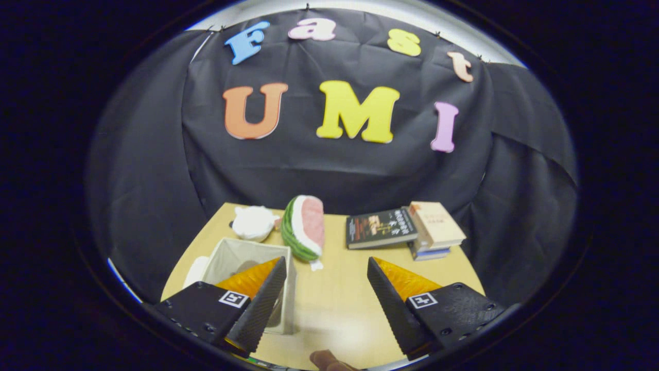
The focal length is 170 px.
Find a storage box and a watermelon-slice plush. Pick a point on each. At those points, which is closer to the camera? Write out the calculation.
Storage box: at (237, 254), depth: about 38.0 cm
Watermelon-slice plush: at (302, 220), depth: about 52.6 cm
Depths: 38.0 < 52.6
Answer: storage box
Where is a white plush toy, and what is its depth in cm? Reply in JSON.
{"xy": [253, 224], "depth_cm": 52.3}
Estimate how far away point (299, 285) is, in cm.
41.3
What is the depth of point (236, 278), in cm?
9.0
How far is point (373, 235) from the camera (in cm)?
56.8
